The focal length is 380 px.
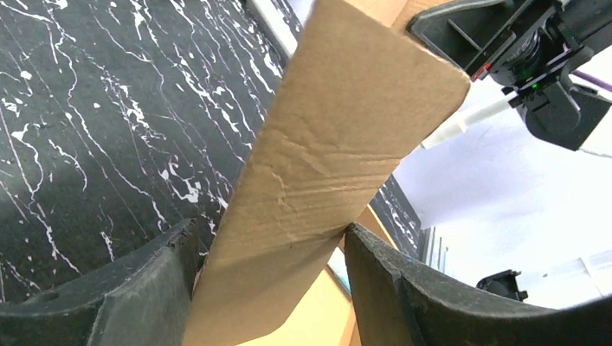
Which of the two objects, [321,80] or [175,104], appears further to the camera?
[175,104]

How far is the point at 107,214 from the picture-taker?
0.244 metres

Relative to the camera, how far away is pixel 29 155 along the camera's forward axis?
218 millimetres

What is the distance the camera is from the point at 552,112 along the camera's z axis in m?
0.405

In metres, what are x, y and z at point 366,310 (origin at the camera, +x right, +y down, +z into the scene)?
(0.018, 0.042, 0.114)

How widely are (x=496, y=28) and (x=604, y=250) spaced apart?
37.0 centimetres

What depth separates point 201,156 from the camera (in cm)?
34.8

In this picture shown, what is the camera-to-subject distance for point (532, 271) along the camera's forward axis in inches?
21.84

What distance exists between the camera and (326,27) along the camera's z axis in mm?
82

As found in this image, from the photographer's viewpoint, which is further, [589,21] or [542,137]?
[542,137]

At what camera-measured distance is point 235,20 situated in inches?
20.93

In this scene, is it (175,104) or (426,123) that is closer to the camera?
(426,123)

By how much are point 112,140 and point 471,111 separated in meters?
0.489

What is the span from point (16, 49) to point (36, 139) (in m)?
0.070

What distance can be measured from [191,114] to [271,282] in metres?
0.258

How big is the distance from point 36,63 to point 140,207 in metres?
0.124

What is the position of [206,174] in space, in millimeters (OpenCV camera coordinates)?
(-93, 1, 342)

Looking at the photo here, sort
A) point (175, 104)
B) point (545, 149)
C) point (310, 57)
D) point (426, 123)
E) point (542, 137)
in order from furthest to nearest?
1. point (545, 149)
2. point (542, 137)
3. point (175, 104)
4. point (426, 123)
5. point (310, 57)

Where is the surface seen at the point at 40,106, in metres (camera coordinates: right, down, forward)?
(-0.179, -0.045, 0.238)

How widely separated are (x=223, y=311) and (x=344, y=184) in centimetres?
7.4

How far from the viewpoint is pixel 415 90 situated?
105mm

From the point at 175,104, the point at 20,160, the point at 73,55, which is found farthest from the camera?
the point at 175,104

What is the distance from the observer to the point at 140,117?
0.307 metres
